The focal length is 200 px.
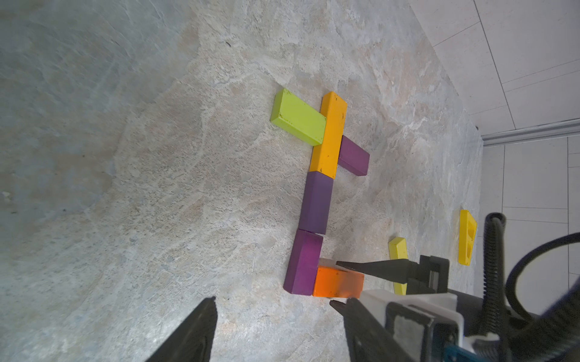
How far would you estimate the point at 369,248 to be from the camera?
29.0 centimetres

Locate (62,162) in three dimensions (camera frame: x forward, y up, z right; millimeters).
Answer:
(115, 15, -125)

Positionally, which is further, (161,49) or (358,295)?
(358,295)

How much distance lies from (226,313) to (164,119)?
5.91 inches

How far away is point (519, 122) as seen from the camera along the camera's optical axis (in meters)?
0.630

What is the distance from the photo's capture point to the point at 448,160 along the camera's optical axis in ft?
1.598

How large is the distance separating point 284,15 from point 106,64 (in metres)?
0.167

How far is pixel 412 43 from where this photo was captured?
0.380 m

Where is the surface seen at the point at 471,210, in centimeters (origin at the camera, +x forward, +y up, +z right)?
(60.4, -5.6, 56.7)

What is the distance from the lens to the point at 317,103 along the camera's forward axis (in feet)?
0.771

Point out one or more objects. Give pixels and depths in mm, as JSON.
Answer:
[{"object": "lime green block", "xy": [298, 118], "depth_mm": 199}, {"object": "yellow-orange block", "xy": [330, 135], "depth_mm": 226}]

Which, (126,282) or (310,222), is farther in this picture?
(310,222)

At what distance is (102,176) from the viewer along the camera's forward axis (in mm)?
125

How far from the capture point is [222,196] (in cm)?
16.8

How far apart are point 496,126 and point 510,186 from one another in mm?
188

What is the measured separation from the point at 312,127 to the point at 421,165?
0.997 ft

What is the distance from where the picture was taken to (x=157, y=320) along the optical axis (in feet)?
0.463

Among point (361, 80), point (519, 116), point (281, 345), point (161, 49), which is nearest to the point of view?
point (161, 49)
